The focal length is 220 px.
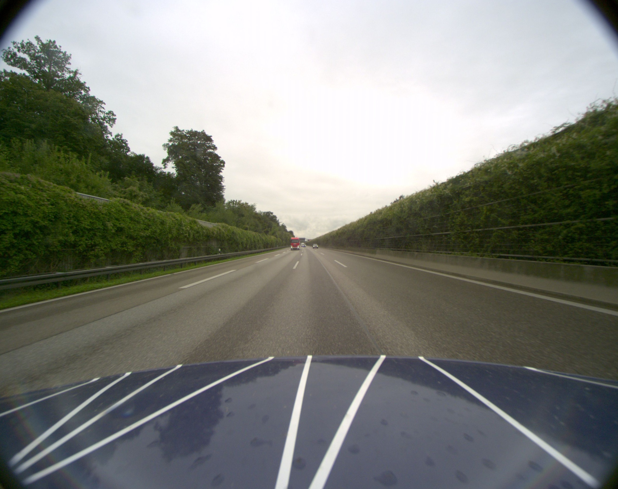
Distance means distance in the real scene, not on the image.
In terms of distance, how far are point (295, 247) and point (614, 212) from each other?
58.1 meters

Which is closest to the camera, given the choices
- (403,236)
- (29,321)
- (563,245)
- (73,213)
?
(29,321)

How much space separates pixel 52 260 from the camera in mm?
9441

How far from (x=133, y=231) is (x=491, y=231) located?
1853cm

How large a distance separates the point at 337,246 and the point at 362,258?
26773mm

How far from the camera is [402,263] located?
48.1ft

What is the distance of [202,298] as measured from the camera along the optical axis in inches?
285

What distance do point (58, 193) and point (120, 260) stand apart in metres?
4.82

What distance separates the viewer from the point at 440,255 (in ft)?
37.3

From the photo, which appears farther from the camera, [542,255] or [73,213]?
[73,213]

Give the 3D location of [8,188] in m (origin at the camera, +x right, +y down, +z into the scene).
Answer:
(-10.96, -2.10, 7.88)

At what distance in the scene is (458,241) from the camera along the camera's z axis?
10824mm

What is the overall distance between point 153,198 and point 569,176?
24.8 m

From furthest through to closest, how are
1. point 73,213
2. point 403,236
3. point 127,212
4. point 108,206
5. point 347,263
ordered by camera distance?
point 347,263 > point 403,236 > point 127,212 > point 108,206 > point 73,213

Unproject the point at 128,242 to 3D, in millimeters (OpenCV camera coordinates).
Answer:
(-10773, -282, 12893)

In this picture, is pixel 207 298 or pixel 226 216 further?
pixel 226 216

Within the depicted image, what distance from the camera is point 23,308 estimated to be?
21.6ft

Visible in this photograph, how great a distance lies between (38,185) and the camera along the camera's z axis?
9051 millimetres

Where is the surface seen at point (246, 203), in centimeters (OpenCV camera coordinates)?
(-2045, -1409, 6999)

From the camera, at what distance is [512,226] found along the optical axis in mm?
7651

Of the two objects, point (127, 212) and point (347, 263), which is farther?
point (347, 263)

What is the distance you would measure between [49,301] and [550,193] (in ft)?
53.3

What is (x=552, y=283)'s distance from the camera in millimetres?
5773
